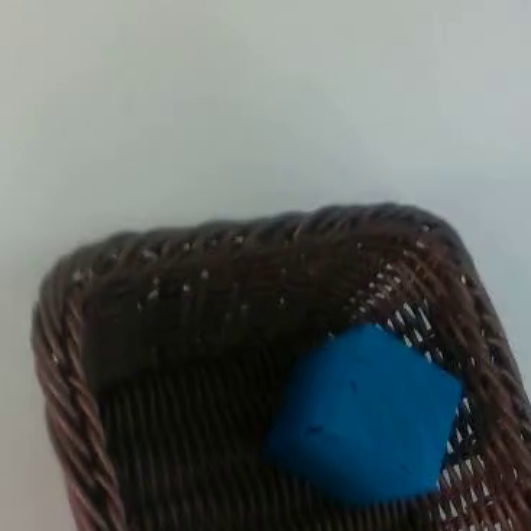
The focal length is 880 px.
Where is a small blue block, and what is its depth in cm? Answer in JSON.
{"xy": [362, 427], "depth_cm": 32.5}
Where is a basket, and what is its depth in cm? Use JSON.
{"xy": [172, 333], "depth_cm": 35.3}
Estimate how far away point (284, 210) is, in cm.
42.9
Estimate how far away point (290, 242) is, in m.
0.34
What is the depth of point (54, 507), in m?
0.35
